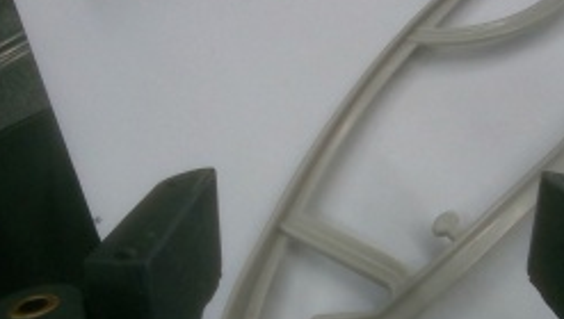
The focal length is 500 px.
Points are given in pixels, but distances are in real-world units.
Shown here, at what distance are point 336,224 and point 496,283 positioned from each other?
0.063 m

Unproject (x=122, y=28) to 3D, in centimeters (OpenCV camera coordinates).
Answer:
(-8.7, -7.2, 28.3)

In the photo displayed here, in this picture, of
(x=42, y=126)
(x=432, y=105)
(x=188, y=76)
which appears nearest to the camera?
(x=432, y=105)

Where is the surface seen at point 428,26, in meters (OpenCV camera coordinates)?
(0.070, -0.063, 0.230)

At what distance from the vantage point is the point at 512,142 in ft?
0.632

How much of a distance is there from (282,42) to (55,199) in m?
0.191

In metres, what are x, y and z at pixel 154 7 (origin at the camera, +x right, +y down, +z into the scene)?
(-0.070, -0.085, 0.285)

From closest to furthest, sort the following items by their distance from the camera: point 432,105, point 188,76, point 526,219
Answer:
point 526,219, point 432,105, point 188,76

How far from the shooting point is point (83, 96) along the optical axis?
0.865ft

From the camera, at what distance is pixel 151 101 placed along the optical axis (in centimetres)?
25.1

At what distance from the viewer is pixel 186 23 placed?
273 mm

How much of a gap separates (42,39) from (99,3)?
3.8 centimetres

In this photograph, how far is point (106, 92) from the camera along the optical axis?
26.1cm

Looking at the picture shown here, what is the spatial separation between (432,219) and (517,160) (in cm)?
4.2

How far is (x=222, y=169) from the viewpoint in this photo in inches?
8.67

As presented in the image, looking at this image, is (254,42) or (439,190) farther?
(254,42)

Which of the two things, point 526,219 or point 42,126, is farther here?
point 42,126

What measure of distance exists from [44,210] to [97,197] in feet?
0.416

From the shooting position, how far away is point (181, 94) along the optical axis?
0.248m

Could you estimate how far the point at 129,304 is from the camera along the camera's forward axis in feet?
0.227

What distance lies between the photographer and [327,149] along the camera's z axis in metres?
0.210

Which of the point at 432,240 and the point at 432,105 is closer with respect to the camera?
the point at 432,240

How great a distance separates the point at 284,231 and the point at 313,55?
9.4 cm
